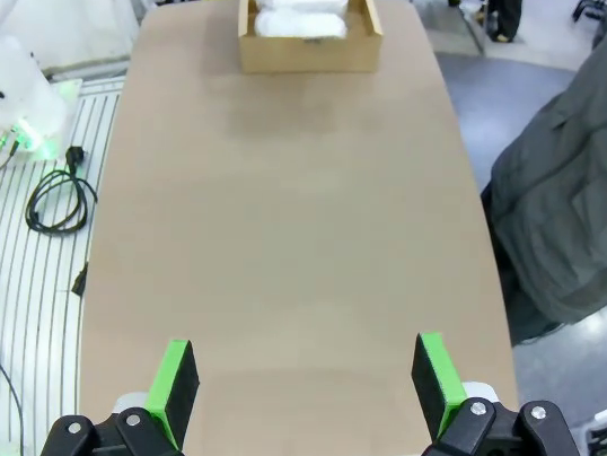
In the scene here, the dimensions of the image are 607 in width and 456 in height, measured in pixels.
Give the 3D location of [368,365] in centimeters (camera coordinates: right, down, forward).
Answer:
(8.3, 17.5, 50.2)

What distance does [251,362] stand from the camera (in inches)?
19.71

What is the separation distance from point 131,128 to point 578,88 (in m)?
0.713

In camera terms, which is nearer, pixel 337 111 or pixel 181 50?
pixel 337 111

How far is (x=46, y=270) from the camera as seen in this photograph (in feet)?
2.218

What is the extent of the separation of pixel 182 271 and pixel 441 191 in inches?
15.81

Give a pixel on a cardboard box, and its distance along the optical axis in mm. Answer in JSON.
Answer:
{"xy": [306, 54], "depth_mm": 664}

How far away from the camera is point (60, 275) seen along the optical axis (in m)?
0.673

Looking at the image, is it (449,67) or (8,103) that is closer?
(8,103)

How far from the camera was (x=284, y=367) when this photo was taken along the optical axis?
1.637 feet

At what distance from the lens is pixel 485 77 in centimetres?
196.8

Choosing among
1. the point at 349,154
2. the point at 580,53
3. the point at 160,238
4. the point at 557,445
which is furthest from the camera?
the point at 580,53

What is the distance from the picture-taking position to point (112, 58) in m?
1.852

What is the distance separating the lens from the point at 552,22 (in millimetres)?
2291

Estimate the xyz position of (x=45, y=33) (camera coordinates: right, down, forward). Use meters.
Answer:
(-1.264, -0.962, 1.583)

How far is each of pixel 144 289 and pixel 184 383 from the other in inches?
17.69

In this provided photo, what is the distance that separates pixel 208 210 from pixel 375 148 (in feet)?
0.906

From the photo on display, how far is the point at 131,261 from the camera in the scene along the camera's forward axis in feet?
1.809
